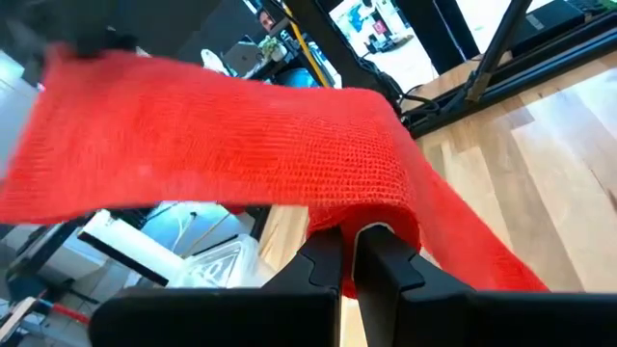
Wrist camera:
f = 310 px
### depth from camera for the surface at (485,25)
211.1 cm

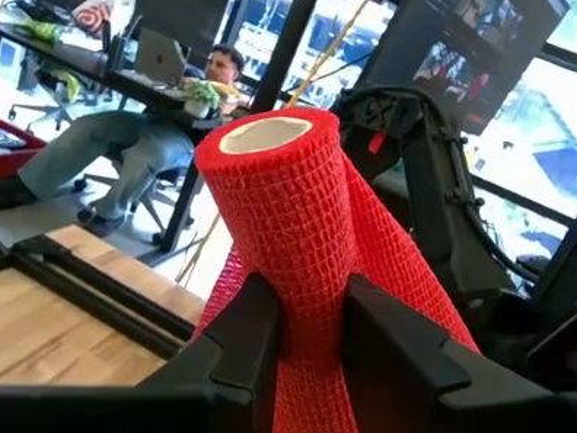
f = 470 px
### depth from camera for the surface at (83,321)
62.1 cm

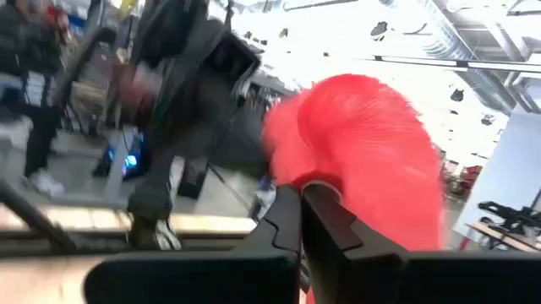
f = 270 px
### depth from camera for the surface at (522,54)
339.4 cm

